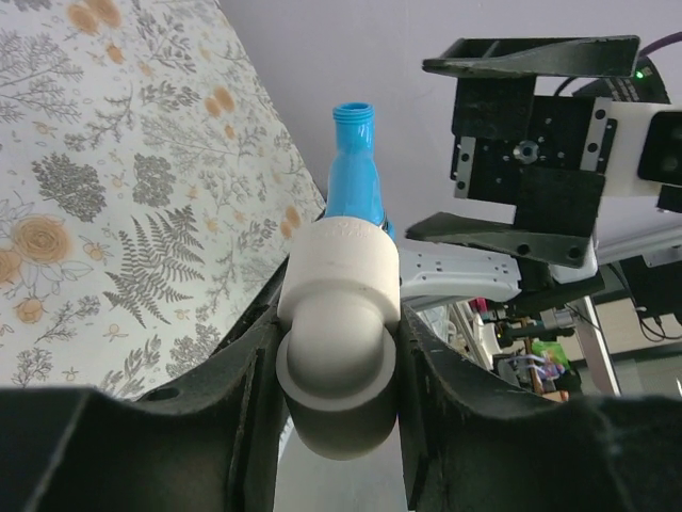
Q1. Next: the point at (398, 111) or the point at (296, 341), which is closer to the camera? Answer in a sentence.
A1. Weighing the point at (398, 111) against the point at (296, 341) for camera distance, the nearer is the point at (296, 341).

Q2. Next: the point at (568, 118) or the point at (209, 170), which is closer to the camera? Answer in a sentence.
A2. Weighing the point at (568, 118) against the point at (209, 170) for camera distance, the nearer is the point at (568, 118).

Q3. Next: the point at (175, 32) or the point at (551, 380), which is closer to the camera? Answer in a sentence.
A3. Weighing the point at (175, 32) against the point at (551, 380) for camera distance, the nearer is the point at (175, 32).

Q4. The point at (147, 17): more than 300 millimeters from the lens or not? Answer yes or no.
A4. yes

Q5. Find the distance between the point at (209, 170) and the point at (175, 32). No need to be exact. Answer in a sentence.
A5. distance from the point at (209, 170) to the point at (175, 32) is roughly 196 millimeters

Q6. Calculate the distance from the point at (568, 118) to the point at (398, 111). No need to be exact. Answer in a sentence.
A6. In the real scene, the point at (568, 118) and the point at (398, 111) are separated by 513 millimeters, point to point.

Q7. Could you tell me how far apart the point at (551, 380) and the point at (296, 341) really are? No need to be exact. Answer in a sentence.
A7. distance from the point at (551, 380) to the point at (296, 341) is roughly 3475 millimeters

